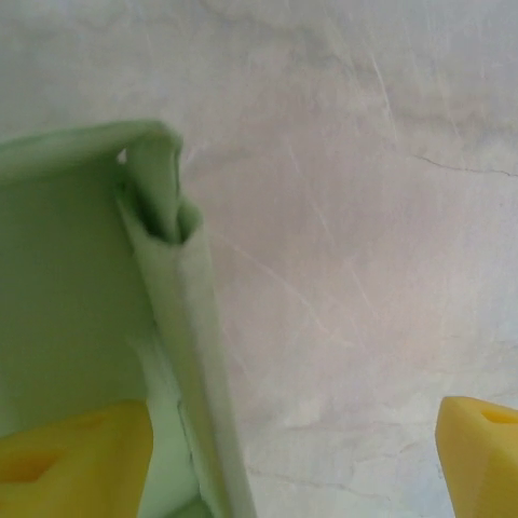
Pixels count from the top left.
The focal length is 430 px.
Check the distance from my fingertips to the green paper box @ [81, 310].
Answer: 0.050 m.
